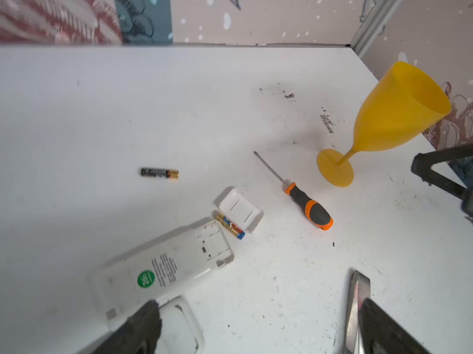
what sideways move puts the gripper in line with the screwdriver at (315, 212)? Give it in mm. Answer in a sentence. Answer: The side-to-side move that centers the gripper on the screwdriver at (315, 212) is 84 mm right.
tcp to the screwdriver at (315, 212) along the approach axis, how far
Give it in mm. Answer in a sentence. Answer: The approach depth from the fingertips to the screwdriver at (315, 212) is about 192 mm.
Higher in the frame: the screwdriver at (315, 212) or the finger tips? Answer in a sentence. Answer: The screwdriver at (315, 212) is higher in the frame.
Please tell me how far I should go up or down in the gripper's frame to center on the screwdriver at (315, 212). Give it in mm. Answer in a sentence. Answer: The gripper's vertical error to the screwdriver at (315, 212), expressed in its own frame, is 78 mm down.
